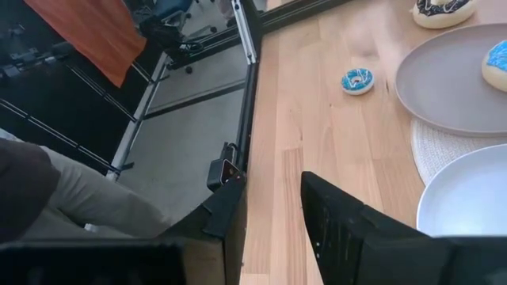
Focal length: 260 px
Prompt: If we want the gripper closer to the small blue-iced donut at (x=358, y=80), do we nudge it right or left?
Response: right

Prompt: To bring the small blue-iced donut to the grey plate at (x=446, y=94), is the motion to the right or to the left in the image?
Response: right

